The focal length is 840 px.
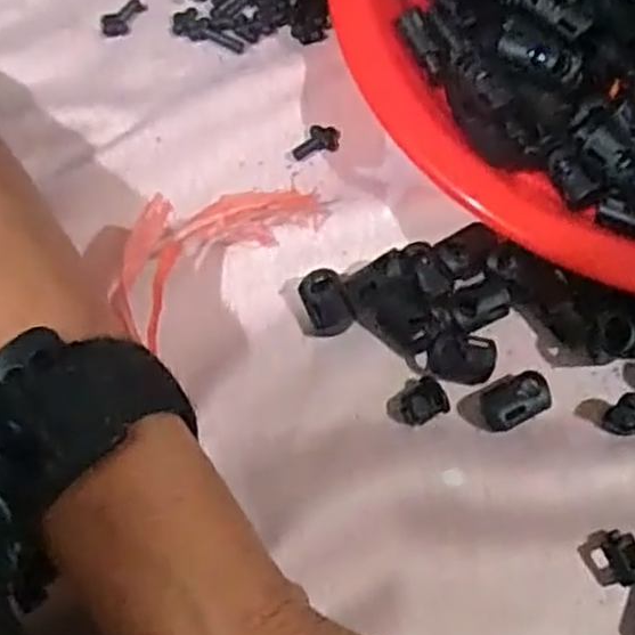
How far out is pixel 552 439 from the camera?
25.5cm

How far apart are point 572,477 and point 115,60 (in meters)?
0.216

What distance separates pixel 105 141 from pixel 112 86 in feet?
0.083

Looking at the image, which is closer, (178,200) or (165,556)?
(165,556)

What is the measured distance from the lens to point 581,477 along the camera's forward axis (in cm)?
24.7

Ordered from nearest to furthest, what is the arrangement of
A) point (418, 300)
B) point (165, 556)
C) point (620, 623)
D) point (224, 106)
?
point (165, 556) → point (620, 623) → point (418, 300) → point (224, 106)

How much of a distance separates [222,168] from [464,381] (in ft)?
0.362

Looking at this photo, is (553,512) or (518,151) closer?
(553,512)

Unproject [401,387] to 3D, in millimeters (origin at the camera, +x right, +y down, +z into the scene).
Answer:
(27, 22, 265)

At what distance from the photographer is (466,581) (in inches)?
9.44

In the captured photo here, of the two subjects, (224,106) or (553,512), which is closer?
(553,512)

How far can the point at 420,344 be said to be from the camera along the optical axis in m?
0.267

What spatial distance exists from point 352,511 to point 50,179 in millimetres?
150

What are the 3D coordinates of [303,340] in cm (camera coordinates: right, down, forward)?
(-0.4, 0.7, 27.2)

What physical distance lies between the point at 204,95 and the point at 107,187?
0.048 metres

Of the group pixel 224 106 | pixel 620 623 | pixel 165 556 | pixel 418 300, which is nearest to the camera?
pixel 165 556

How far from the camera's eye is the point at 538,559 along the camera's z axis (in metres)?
0.242

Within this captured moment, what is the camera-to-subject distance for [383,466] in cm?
25.2

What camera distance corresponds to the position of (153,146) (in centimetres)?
28.7

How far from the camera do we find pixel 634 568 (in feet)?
0.774

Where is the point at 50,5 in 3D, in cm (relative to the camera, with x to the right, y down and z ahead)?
(-10.0, -11.8, 32.0)

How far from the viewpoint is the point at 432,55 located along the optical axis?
0.290 metres

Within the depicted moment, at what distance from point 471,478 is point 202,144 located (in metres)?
0.144
